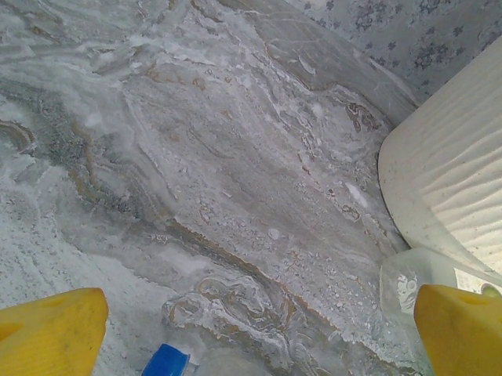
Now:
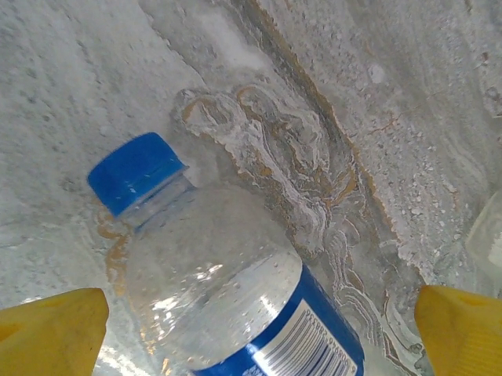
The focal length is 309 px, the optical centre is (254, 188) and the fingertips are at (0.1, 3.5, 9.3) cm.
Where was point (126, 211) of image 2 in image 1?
out of view
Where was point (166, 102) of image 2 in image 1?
[157, 315]
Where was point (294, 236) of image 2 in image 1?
[270, 363]
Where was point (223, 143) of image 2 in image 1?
[201, 324]
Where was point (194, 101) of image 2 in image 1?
[173, 306]
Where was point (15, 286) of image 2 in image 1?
out of view
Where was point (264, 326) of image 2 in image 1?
out of view
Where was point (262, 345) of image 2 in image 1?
out of view
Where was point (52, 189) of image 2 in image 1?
out of view
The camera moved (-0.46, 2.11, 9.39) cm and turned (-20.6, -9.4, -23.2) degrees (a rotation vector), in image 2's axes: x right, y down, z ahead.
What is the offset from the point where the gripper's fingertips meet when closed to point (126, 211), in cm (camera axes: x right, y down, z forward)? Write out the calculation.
In image 1: out of view, so can't triangulate
Estimated depth: about 10.4 cm
Right of the camera = (x - centre x) * depth / focal length = (126 - 254) * 10.4 / 309 = -4.3 cm
Down from the camera = (y - centre y) * depth / focal length = (211 - 188) * 10.4 / 309 = 0.8 cm
Offset = (right, down, depth) - fingertips = (-4.3, 0.8, 10.4) - (0.1, 3.5, 9.3) = (-4.4, -2.7, 1.1) cm
Between the fingers? no
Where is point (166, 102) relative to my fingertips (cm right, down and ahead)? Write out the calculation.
In image 1: (157, 315)
Lens distortion: small
With the camera's turn undone = (157, 315) rotated by (20.6, 9.4, 23.2) degrees = (197, 164)
Shift in y = 164 - 102 = 62 px
Pixels from centre = 164 - 188 = -24 px
Depth = (focal length * move down - pixels from centre * move ahead) / shift = (309 * 2.11 - (-24) * 9.39) / 62 = (651.99 - (-225.36)) / 62 = 877.35 / 62 = 14.2 cm
Right of the camera = (x - centre x) * depth / focal length = (166 - 254) * 14.2 / 309 = -4.0 cm
Down from the camera = (y - centre y) * depth / focal length = (102 - 188) * 14.2 / 309 = -4.0 cm
Offset = (right, down, depth) - fingertips = (-4.0, -4.0, 14.2) - (0.1, 3.5, 9.3) = (-4.1, -7.5, 4.9) cm
Between the fingers? no
